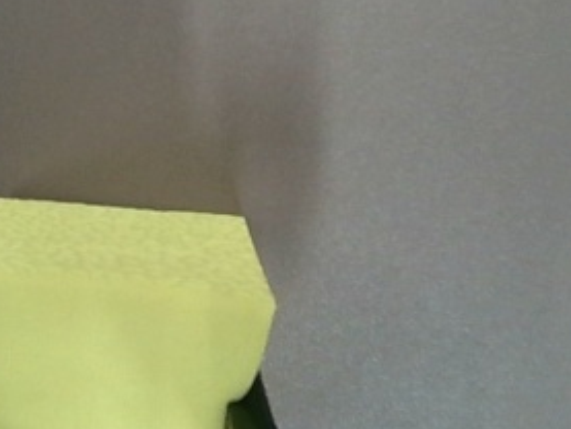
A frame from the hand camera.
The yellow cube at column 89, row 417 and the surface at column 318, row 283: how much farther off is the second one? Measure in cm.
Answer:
The surface at column 318, row 283 is 6.2 centimeters farther back.
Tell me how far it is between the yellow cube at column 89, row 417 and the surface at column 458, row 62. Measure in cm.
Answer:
Around 11.3 centimeters.
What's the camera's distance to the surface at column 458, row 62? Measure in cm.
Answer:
It's roughly 18.8 centimeters from the lens.
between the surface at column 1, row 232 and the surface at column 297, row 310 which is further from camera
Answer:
It's the surface at column 297, row 310.
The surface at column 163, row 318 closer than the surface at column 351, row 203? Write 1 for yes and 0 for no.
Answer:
1
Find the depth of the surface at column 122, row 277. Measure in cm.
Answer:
It's about 13.0 centimeters away.
